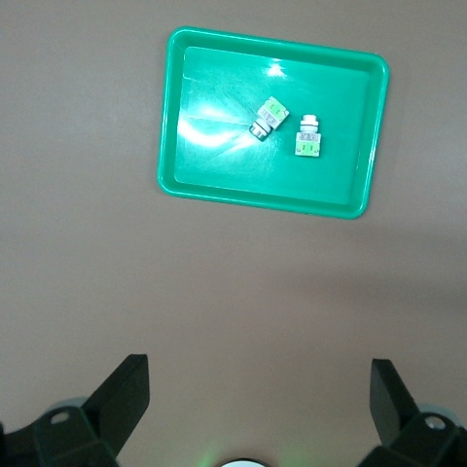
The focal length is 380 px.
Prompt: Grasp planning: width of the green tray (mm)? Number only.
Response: 339

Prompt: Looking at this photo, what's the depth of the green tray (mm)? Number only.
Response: 617

